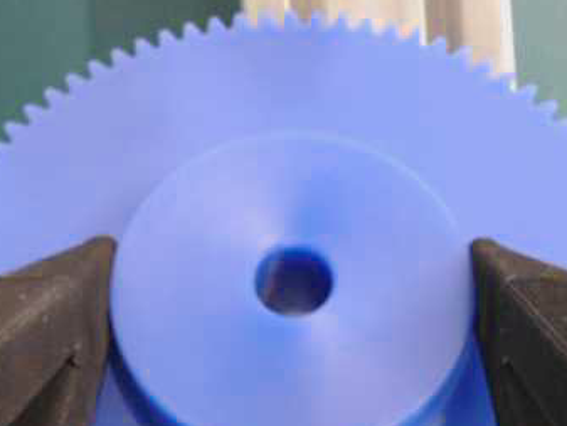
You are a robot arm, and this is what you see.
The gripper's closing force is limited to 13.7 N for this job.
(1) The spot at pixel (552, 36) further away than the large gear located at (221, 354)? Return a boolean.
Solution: True
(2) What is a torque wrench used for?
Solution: Tightening bolts to a set torque
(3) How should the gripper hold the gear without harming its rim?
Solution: Grip the hub, not the teeth
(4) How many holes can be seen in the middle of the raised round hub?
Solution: One
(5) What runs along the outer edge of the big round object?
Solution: A row of small teeth
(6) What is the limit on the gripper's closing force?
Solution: 13.7 N
